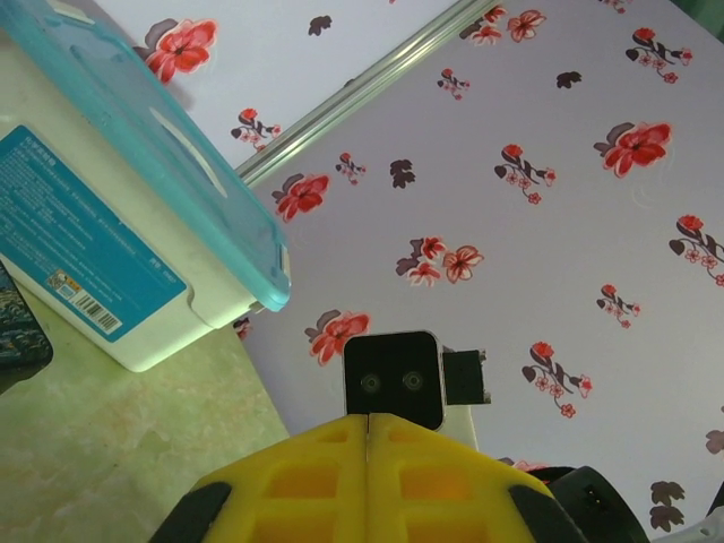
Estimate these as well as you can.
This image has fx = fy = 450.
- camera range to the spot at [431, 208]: 78.4 centimeters
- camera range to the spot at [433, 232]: 77.4 centimeters
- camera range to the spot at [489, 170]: 77.4 centimeters
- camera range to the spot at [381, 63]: 83.3 centimeters
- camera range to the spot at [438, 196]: 78.6 centimeters
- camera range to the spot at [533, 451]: 66.2 centimeters
